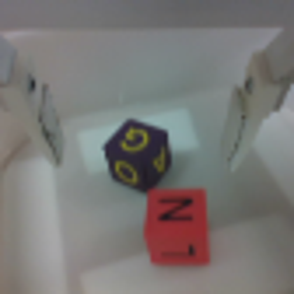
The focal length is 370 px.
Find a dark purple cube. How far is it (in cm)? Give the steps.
Pixel: (138, 152)
Edge pixels: (128, 182), (147, 126)
Apparent size = sqrt((147 - 128)**2 + (182 - 126)**2) = 59 px
Physical size ~ 4.0 cm
Distance = focal length * physical size / apparent size = 370 * 4.0 / 59 = 25.1 cm
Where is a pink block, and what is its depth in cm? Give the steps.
Pixel: (176, 222)
Edge pixels: (176, 190), (176, 264)
Apparent size = 264 - 190 = 74 px
Physical size ~ 4.2 cm
Distance = focal length * physical size / apparent size = 370 * 4.2 / 74 = 21.0 cm
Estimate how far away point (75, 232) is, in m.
0.237
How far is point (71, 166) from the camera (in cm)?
27.6
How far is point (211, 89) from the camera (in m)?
0.319
